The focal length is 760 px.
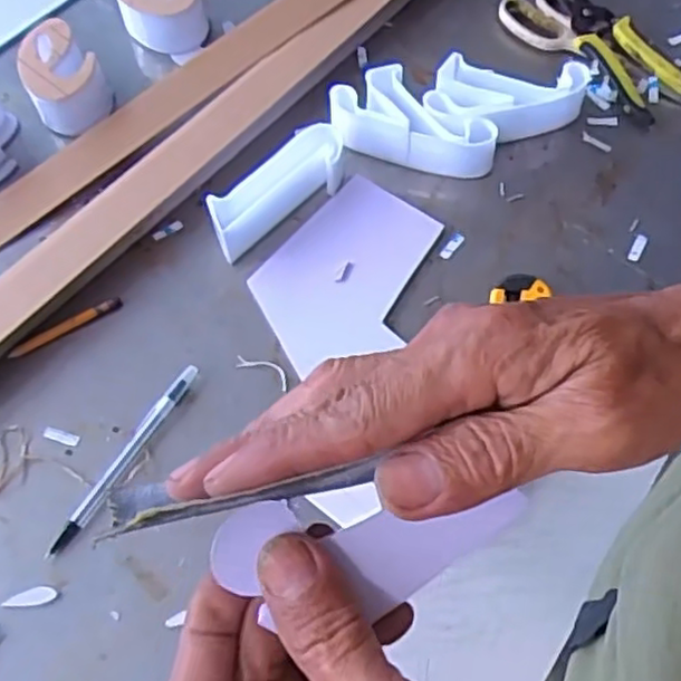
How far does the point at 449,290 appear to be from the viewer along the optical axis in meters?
0.579

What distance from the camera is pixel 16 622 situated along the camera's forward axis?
0.474 meters

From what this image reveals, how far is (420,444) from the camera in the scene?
0.711ft

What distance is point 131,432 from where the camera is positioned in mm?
530

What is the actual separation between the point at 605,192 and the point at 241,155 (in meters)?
0.304

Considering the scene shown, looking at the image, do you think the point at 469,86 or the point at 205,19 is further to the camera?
the point at 205,19

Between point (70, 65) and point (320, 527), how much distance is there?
53.7 cm

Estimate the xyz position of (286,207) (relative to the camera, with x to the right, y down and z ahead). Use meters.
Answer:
(-0.043, -0.105, 0.600)

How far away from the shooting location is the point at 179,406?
0.538m

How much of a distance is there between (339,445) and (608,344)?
8.1 centimetres

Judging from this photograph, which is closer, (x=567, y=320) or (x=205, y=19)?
(x=567, y=320)

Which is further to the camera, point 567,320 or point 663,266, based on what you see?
point 663,266

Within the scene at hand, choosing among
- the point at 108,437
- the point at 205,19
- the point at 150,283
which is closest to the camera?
the point at 108,437

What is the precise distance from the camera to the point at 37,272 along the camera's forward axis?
57.6cm

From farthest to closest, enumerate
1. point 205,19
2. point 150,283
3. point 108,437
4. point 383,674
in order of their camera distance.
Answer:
point 205,19 → point 150,283 → point 108,437 → point 383,674

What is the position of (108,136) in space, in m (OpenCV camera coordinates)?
(-0.192, -0.169, 0.634)

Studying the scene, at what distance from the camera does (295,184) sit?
59.5 centimetres

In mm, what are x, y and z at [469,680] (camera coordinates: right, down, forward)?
(76, 200, 452)

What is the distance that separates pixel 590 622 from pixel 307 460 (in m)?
0.271

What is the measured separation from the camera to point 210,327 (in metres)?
0.561

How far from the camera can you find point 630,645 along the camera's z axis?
12.88 inches

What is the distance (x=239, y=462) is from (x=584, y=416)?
0.316ft

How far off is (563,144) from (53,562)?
50.8cm
